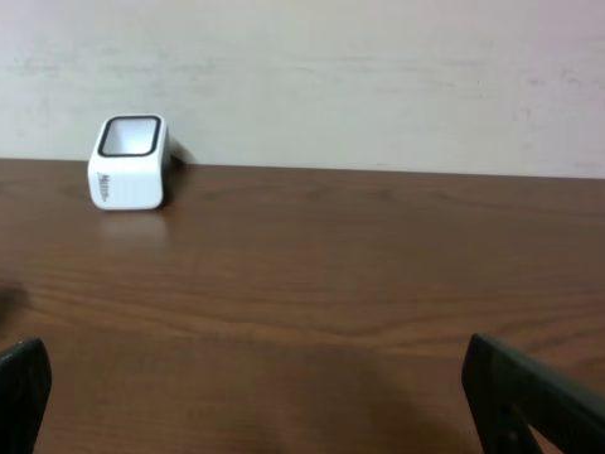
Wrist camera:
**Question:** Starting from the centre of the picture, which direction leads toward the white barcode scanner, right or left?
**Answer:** left

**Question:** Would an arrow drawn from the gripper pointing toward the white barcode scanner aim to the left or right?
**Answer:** left

